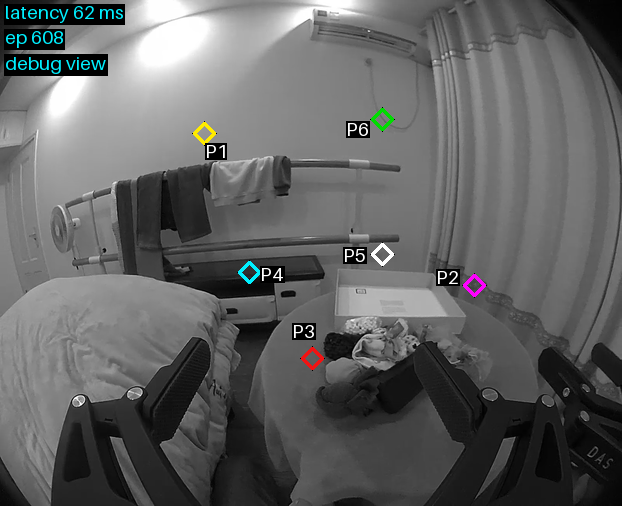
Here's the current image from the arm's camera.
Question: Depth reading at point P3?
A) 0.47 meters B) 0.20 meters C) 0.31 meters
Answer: A)

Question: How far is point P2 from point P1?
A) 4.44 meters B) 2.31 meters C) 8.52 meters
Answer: B)

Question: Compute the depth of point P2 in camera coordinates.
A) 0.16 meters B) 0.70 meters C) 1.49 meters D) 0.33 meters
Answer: C)

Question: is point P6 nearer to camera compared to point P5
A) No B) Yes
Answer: B)

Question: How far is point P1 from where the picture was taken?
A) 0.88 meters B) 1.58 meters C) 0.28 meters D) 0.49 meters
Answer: B)

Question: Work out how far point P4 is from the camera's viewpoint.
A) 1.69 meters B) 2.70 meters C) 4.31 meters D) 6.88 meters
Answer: A)

